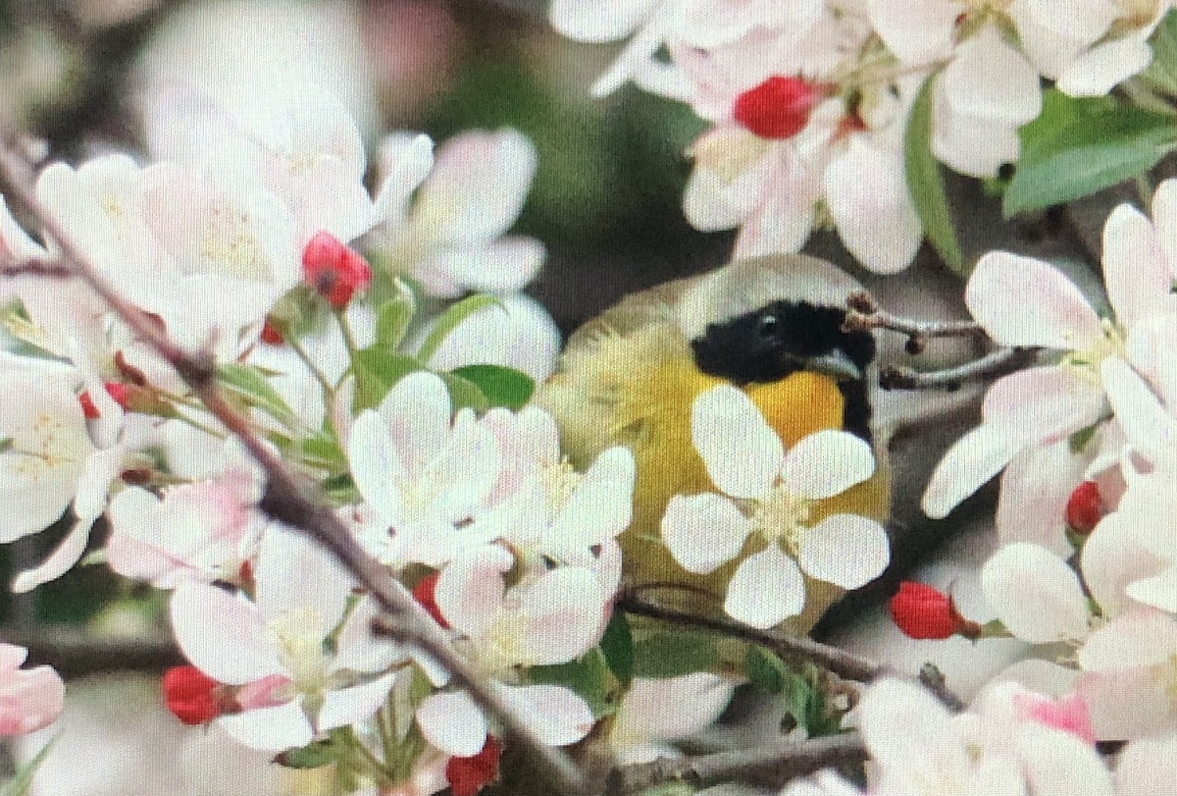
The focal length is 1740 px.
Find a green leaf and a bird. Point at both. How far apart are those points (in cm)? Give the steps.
Green leaf: at (929, 181), depth ≈ 28.1 cm
Bird: at (706, 352), depth ≈ 31.3 cm
Difference in the image plane ≈ 4.3 cm
Depth difference = 31.3 - 28.1 = 3.2 cm
Distance = sqrt(difference in the image plane^2 + depth difference^2) = sqrt(4.3^2 + 3.2^2) = 5.4 cm
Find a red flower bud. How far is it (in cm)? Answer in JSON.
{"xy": [778, 106], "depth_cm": 27.9}
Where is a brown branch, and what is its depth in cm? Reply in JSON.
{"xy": [791, 647], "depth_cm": 27.9}
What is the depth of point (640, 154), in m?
0.29
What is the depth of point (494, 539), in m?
0.27
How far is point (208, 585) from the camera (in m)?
0.27
